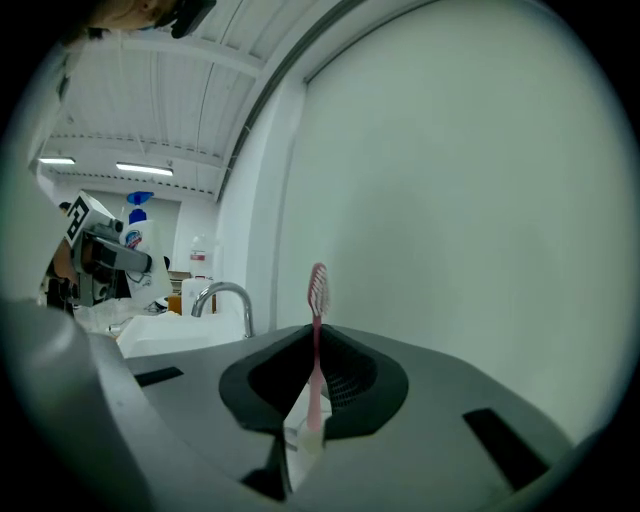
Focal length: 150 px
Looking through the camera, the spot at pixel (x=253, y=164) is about 0.765 m away.
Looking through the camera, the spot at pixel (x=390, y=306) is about 0.287 m away.
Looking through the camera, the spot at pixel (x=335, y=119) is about 0.485 m away.
